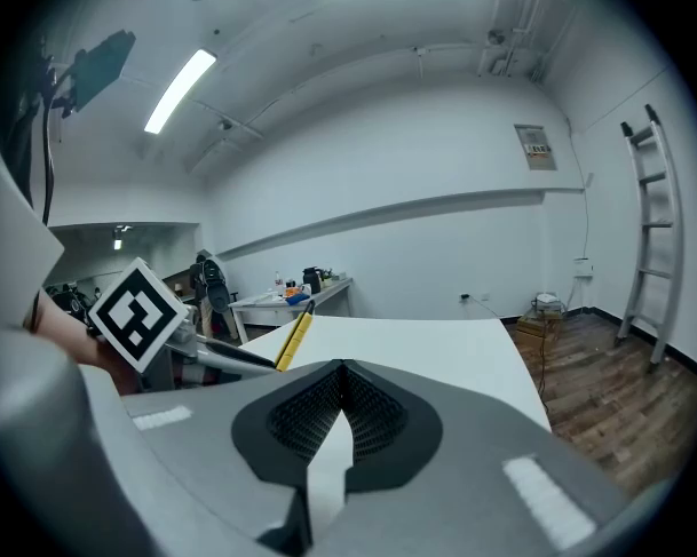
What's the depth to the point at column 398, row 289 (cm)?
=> about 173.8 centimeters
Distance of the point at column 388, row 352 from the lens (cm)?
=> about 40.0 centimeters
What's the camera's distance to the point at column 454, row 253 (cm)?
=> about 147.8 centimeters
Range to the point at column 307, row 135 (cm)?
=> about 169.3 centimeters
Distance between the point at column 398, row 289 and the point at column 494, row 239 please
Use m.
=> about 1.064 meters
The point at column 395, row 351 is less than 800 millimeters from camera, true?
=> yep
